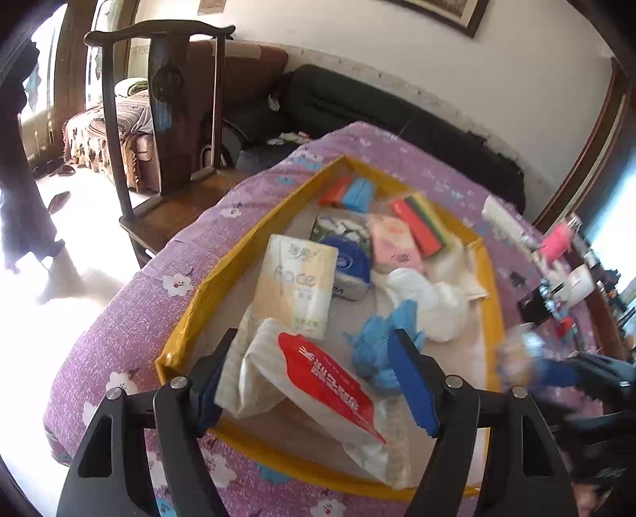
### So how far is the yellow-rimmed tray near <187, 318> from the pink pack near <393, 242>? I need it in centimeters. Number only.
19.4

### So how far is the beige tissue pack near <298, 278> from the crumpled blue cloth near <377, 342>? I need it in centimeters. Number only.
6.4

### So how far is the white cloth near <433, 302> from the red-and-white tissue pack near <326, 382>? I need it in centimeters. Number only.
14.1

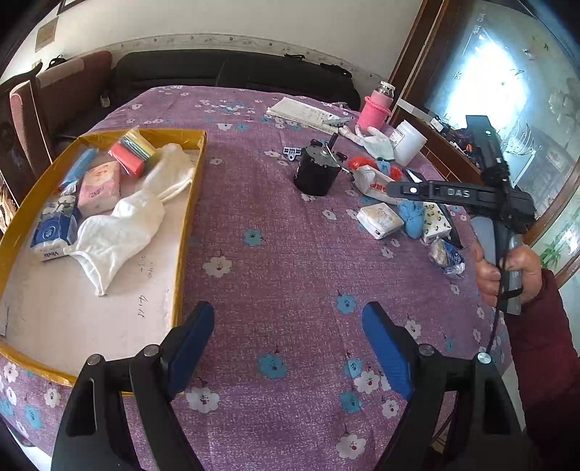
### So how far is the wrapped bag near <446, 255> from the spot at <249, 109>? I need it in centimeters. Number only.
53.1

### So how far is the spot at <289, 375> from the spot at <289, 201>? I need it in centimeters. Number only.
20.2

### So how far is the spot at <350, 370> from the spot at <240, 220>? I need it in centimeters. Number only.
18.8

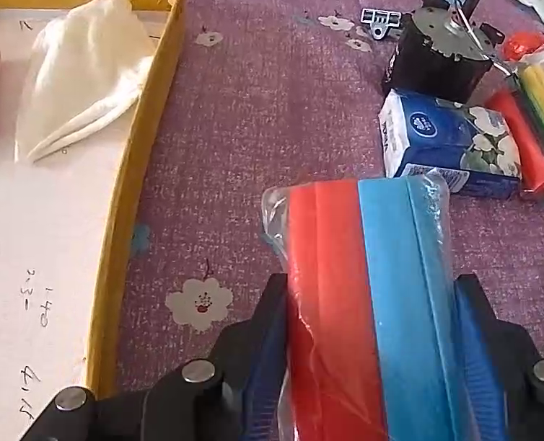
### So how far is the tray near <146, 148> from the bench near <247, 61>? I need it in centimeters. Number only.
10.8

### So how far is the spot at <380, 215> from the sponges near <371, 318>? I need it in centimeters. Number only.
3.0

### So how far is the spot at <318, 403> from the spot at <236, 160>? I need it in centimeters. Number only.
14.3

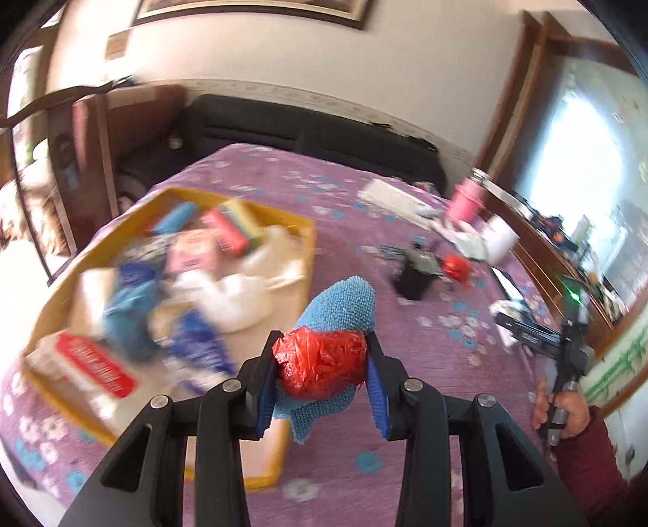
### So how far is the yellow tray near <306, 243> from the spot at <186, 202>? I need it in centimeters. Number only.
18.6

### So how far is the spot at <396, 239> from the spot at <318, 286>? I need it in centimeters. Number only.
22.9

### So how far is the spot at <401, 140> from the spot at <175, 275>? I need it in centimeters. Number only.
169.6

